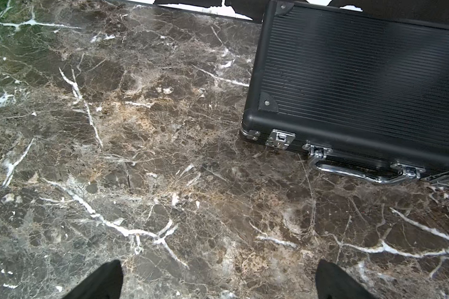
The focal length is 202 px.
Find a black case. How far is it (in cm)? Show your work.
Position in the image: (366, 79)
Edge pixels: (369, 180), (393, 20)
Span in pixels = √((393 - 369)² + (180 - 20)²) = 162 px
Real span ≈ 21.7 cm
Depth = focal length × real span / span in pixels = 202 × 21.7 / 162 = 27.1 cm
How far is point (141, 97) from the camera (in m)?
0.318
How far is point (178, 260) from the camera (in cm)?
24.2
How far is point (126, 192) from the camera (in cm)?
26.8
